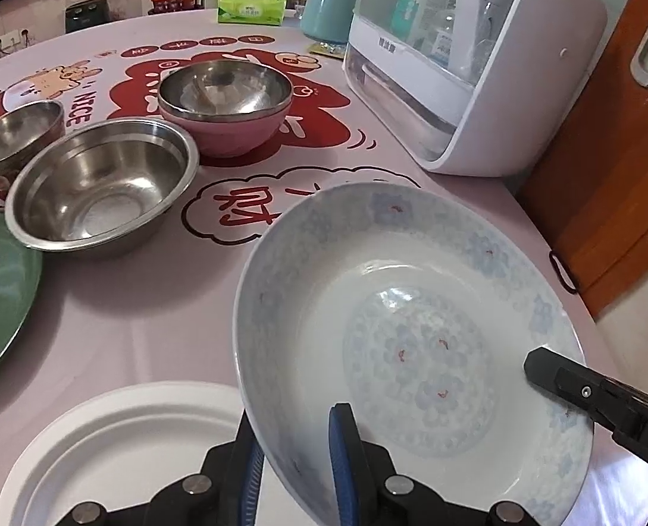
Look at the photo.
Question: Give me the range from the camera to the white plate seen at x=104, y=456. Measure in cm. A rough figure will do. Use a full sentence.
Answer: Looking through the camera, the white plate seen at x=104, y=456 is about 15 centimetres away.

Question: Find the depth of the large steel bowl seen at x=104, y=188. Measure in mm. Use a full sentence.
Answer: The large steel bowl seen at x=104, y=188 is at a depth of 270 millimetres.

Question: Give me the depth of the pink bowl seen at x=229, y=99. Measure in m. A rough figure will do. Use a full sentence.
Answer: Seen from the camera, the pink bowl seen at x=229, y=99 lies at a depth of 0.32 metres.

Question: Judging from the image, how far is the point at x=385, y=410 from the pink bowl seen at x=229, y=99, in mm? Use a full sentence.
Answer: The distance separating the point at x=385, y=410 and the pink bowl seen at x=229, y=99 is roughly 311 millimetres.

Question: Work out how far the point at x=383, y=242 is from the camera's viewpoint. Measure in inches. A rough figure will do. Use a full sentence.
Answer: From the lens, the point at x=383, y=242 is about 7 inches away.

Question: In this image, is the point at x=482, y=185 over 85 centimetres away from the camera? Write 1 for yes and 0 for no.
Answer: 0

